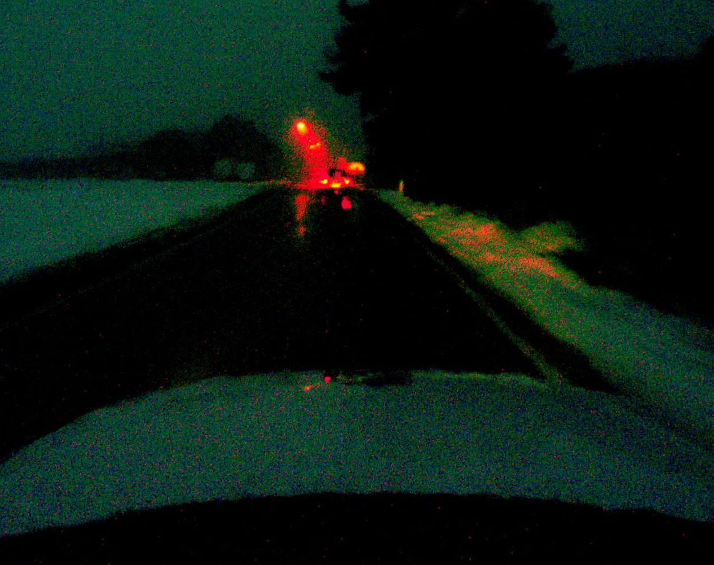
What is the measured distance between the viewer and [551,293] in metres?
6.81

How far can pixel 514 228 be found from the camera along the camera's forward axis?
35.6 ft

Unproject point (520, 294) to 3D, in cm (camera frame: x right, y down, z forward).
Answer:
(198, 11, 658)

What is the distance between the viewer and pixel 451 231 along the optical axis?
12062 millimetres

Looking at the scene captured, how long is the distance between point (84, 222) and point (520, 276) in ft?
41.5

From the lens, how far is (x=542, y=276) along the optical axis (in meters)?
7.92

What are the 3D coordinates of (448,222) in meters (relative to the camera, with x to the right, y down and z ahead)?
(2.44, -1.54, 13.99)

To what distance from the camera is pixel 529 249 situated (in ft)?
29.9

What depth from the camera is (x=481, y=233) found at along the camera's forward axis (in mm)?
11482

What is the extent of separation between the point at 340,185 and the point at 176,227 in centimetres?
1700

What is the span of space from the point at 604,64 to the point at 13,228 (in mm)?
13507

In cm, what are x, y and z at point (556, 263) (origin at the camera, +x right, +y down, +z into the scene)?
(303, -30, 821)

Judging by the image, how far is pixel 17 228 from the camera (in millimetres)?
13272

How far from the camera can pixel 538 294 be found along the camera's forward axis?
6.58 metres

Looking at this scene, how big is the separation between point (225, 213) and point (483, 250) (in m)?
10.1

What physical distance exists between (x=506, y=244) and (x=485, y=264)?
5.59 ft

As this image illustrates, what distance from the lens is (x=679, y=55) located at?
26.9ft
